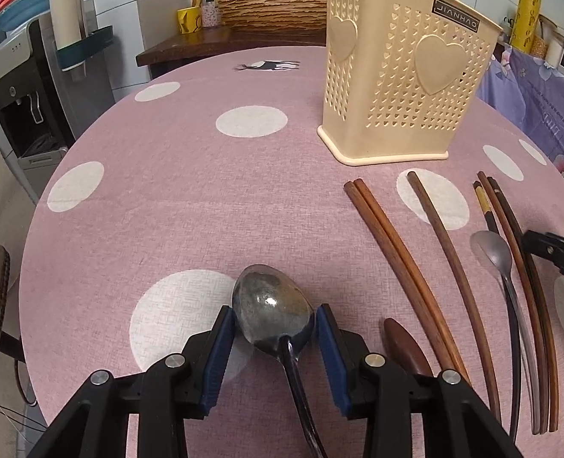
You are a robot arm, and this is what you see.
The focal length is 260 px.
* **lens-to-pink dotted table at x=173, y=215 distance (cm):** 16.6
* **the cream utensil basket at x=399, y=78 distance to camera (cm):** 14.5
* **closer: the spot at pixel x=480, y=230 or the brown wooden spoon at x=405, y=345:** brown wooden spoon at x=405, y=345
